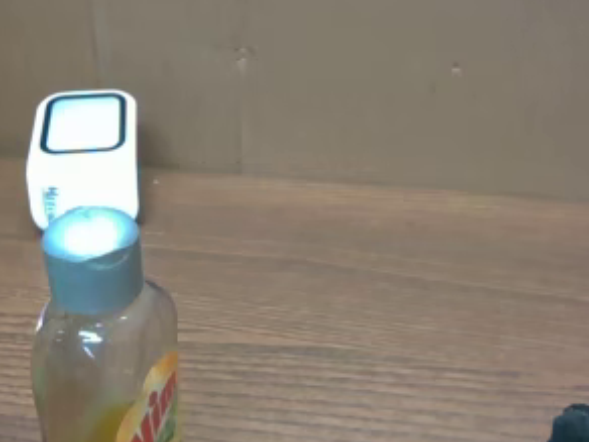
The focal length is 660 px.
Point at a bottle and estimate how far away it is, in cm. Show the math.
Position in the image: (105, 356)
Endpoints: (35, 393), (176, 380)
Size in pixels = √((176 - 35)² + (393 - 380)²) = 142 px
True size ≈ 4.7 cm
Depth = focal length × true size / size in pixels = 660 × 4.7 / 142 = 21.8 cm
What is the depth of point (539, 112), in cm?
56.3
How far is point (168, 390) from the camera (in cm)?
22.9
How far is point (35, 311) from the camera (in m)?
0.45
